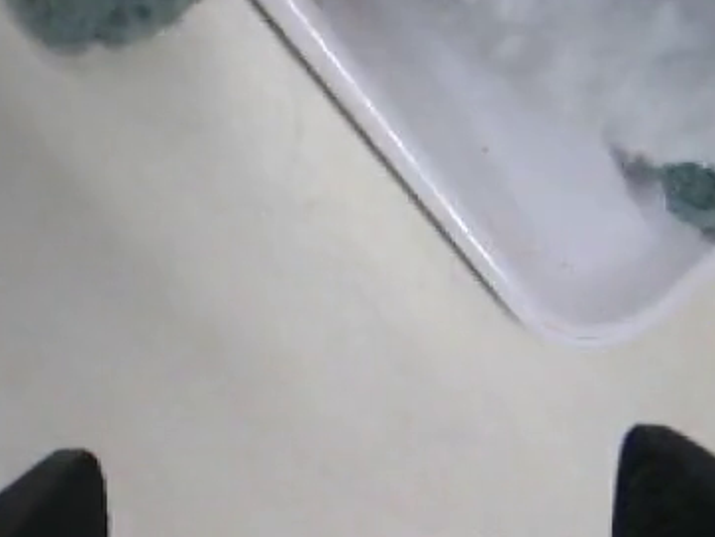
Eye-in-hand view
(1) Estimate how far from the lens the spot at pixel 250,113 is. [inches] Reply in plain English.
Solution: The depth of the spot at pixel 250,113 is 8 in.
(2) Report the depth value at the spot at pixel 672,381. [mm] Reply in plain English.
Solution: The estimated depth of the spot at pixel 672,381 from the camera is 300 mm.
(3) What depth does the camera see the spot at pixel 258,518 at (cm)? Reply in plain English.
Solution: The z-distance from the camera to the spot at pixel 258,518 is 25 cm.
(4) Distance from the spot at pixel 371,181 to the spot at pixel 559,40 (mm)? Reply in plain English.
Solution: The spot at pixel 371,181 lies at a distance from the spot at pixel 559,40 of about 52 mm.
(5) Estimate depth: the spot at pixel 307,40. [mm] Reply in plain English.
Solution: Looking through the camera, the spot at pixel 307,40 is about 198 mm away.
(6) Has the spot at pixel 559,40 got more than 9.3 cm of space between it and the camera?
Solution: Yes
